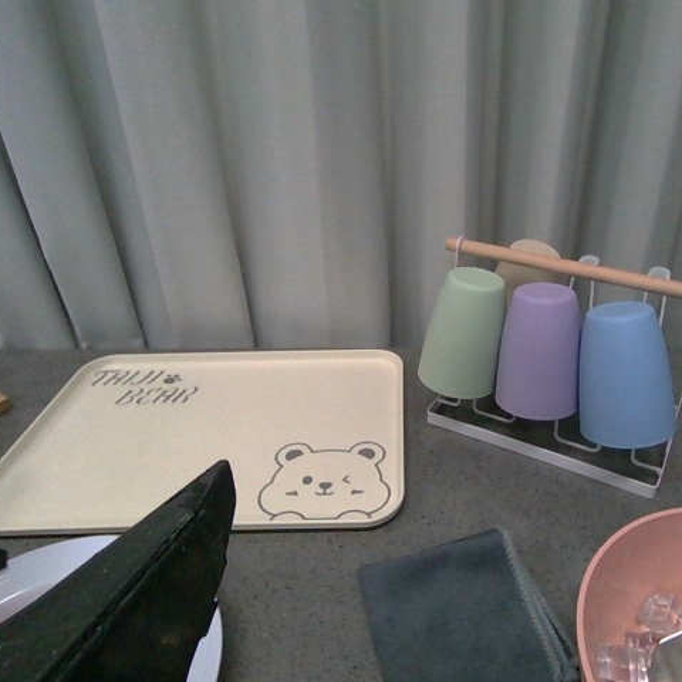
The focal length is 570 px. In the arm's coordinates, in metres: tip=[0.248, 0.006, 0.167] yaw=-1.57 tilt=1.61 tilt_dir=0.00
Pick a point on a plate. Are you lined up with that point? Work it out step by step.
Plate: pixel (13, 588)
Spot straight below the gripper: below the image
Offset right in the image ≈ -0.297 m
Offset up in the image ≈ 0.193 m
Image right, in the arm's axes = (cos(yaw), sin(yaw)) = (cos(-1.57), sin(-1.57)) = (0.001, -1.000)
Image up, in the arm's axes = (-sin(yaw), cos(yaw)) = (1.000, 0.001)
Move = offset right × image right + offset up × image up = -0.297 × (0.001, -1.000) + 0.193 × (1.000, 0.001) = (0.193, 0.297) m
New position = tip + move = (0.248, 0.006) + (0.193, 0.297) = (0.441, 0.303) m
Distance to move = √(0.193² + 0.297²) = 0.354 m
Lined up (within 0.02 m)? 0.354 ≥ 0.02, so no
